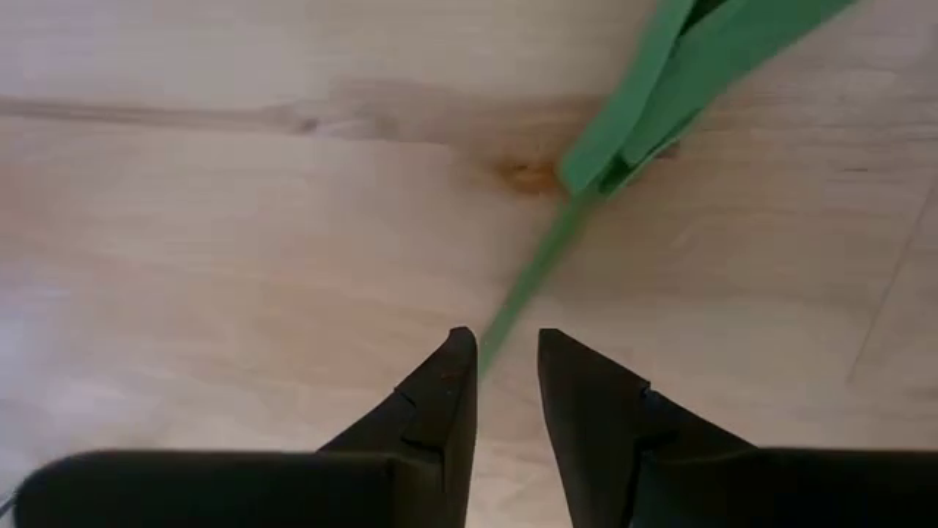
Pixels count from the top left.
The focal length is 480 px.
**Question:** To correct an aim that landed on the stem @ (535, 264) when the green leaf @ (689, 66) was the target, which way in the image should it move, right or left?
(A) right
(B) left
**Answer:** (A) right

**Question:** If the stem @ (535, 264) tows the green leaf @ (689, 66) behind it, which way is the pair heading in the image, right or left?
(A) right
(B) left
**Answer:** (B) left

